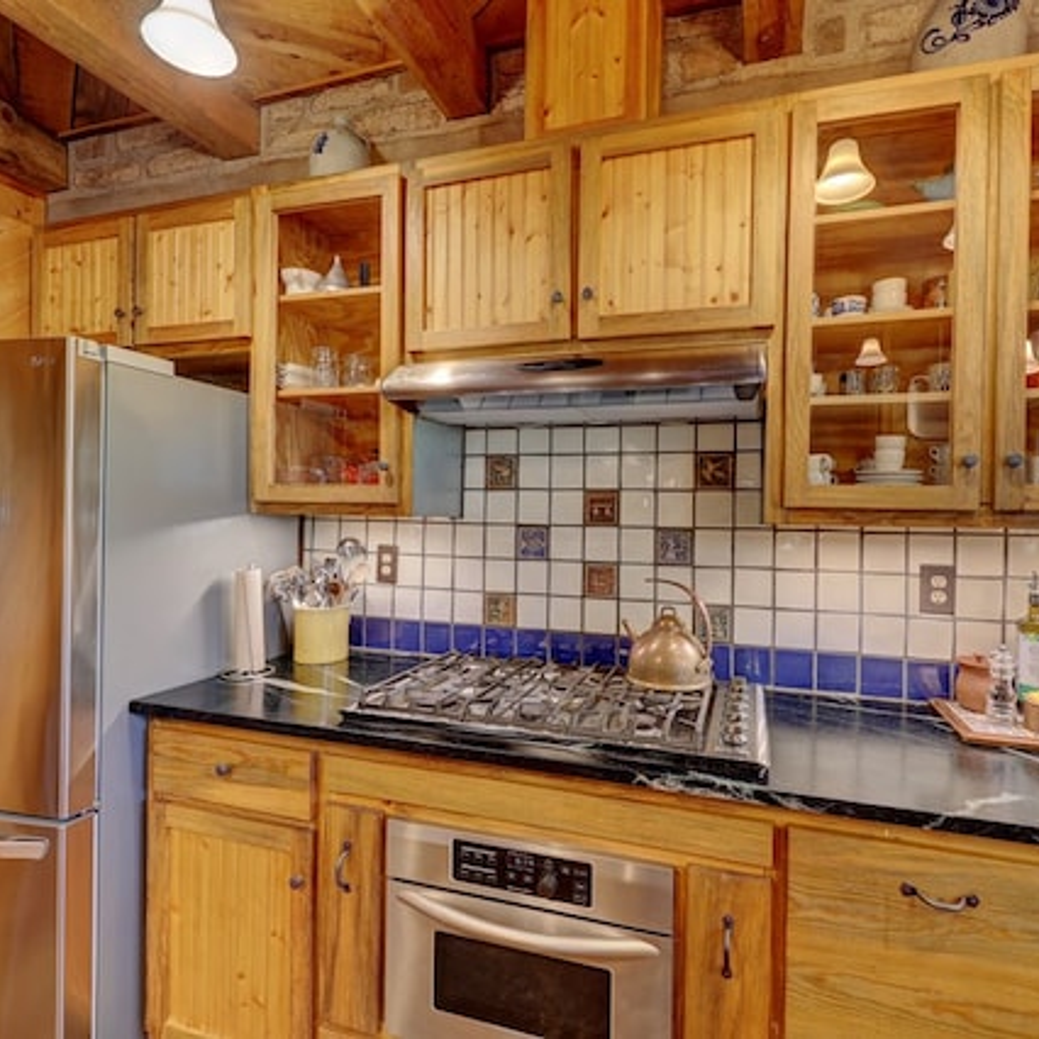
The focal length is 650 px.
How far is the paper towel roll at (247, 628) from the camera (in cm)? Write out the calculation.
Endpoints: (249, 567), (249, 676)
True span ~ 28.4 cm
Span in the image = 676 - 567 = 109 px
Distance = focal length * true span / span in the image = 650 * 28.4 / 109 = 169.4 cm
